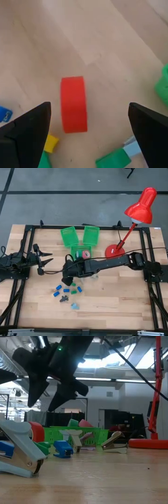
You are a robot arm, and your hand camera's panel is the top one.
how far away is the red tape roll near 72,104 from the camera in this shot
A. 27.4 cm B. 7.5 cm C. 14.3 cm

C. 14.3 cm

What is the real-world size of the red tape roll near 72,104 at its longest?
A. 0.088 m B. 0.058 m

B. 0.058 m

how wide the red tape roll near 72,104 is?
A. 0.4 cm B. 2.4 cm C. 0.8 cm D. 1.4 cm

B. 2.4 cm

